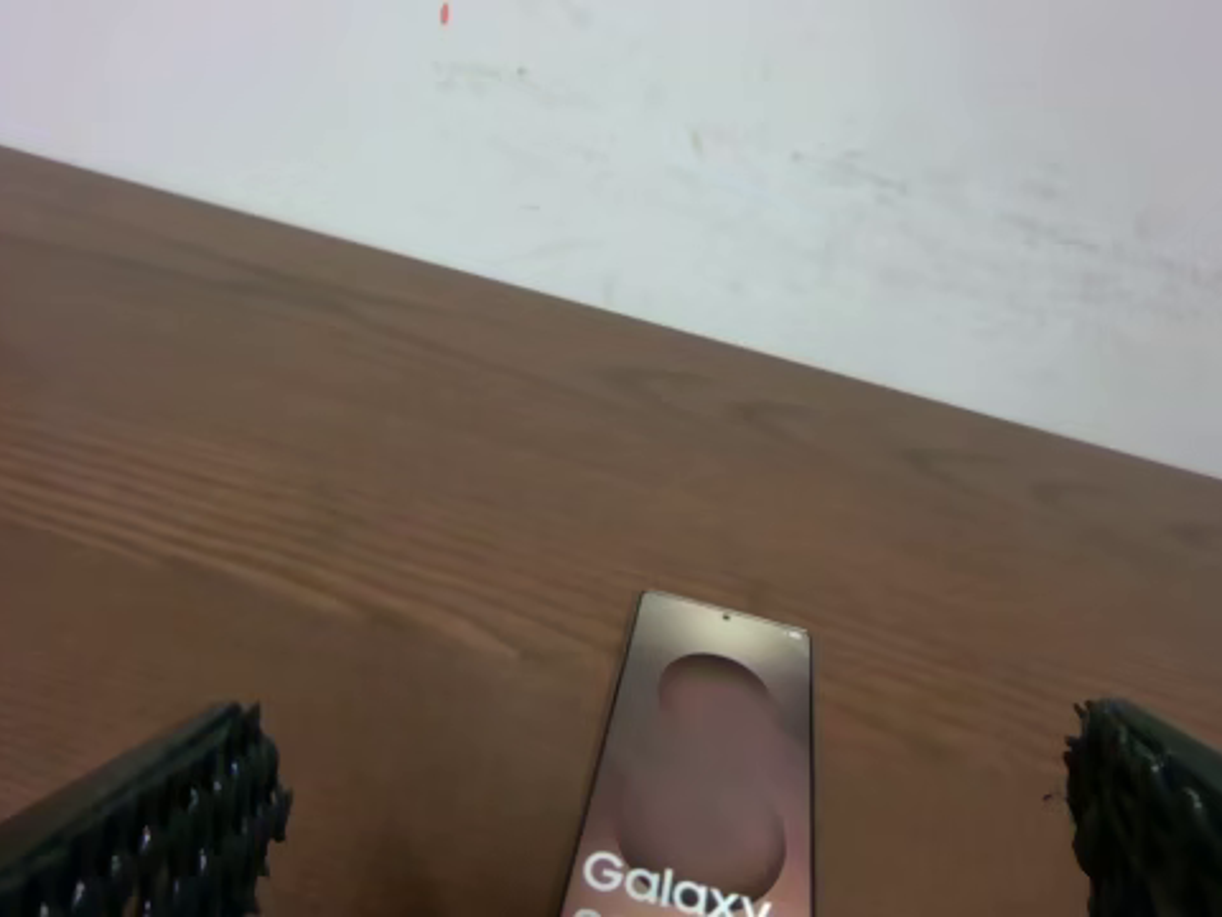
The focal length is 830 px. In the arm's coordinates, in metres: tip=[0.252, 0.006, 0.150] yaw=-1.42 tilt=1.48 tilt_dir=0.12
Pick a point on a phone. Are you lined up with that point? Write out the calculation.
Phone: at (698, 816)
Going straight down, the gripper lands: below the picture
Offset right in the picture ≈ 0.053 m
Offset up in the picture ≈ 0.105 m
Picture right, in the arm's axes = (cos(yaw), sin(yaw)) = (cos(-1.42), sin(-1.42)) = (0.150, -0.989)
Picture up, in the arm's axes = (-sin(yaw), cos(yaw)) = (0.989, 0.150)
Move = offset right · picture right + offset up · picture up = 0.053 · (0.150, -0.989) + 0.105 · (0.989, 0.150) = (0.112, -0.037) m
Goal = tip + move = (0.252, 0.006) + (0.112, -0.037) = (0.364, -0.031) m
Length of the move = √(0.112² + (-0.037)²) = 0.118 m
Lined up (within 0.02 m)? 0.118 ≥ 0.02, so no
